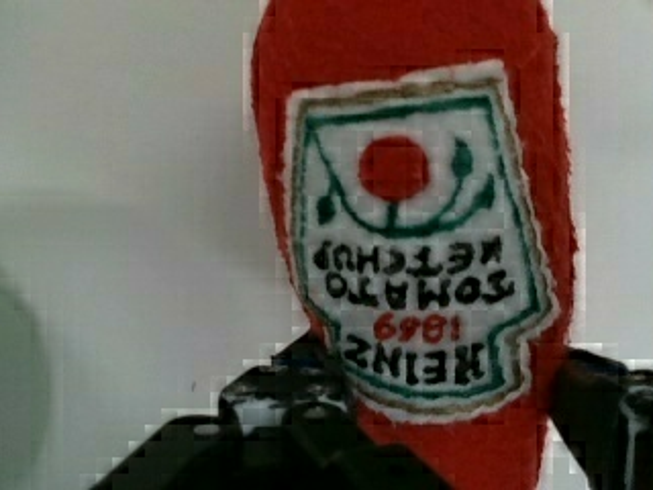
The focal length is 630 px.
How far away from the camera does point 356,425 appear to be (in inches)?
4.26

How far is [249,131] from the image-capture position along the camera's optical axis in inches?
8.00

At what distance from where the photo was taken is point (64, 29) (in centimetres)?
20.2

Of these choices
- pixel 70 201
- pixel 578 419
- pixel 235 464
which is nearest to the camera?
pixel 235 464

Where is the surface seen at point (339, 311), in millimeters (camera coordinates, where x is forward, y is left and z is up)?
(140, -3, -15)

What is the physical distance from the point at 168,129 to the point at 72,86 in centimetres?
3.4

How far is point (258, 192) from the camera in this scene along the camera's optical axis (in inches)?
8.02

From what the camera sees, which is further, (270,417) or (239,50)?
(239,50)

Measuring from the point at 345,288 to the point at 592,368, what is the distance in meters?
0.056

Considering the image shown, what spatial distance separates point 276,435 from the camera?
0.365 feet

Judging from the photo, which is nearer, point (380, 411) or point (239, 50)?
point (380, 411)

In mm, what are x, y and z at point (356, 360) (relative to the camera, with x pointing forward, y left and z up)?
(138, -6, -25)

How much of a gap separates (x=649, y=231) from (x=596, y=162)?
2.8 cm

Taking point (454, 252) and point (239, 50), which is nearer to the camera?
point (454, 252)

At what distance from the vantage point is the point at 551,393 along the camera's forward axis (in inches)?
5.85

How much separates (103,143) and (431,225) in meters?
0.120

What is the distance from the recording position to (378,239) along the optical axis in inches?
5.25

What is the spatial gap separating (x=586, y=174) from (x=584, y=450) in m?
0.099

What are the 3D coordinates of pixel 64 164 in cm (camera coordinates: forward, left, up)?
(20.0, 8.4, 2.6)

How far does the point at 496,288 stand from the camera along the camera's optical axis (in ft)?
0.448

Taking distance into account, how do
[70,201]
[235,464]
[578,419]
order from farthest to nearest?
[70,201], [578,419], [235,464]

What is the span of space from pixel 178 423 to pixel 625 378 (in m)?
0.091

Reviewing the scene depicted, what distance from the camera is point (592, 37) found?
210 millimetres
